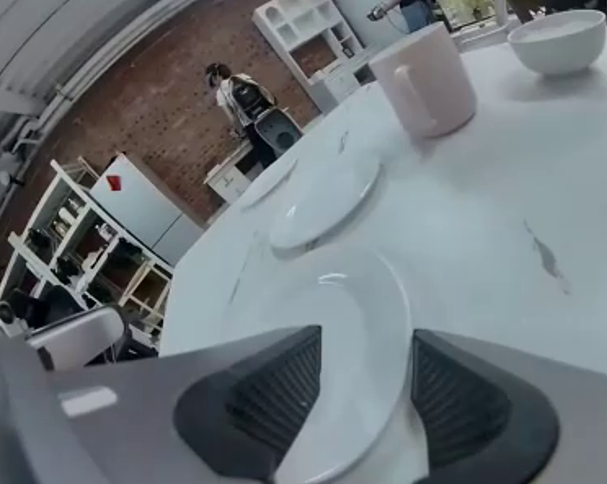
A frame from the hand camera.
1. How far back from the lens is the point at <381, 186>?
~0.7 ft
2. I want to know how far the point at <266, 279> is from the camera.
~0.8 ft
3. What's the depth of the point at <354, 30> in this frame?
~8.9 ft
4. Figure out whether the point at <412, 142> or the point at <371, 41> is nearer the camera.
The point at <412, 142>
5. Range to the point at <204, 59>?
~8.2 ft
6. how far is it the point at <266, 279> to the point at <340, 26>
~12.2 ft
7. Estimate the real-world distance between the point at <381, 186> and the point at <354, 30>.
~12.9 ft
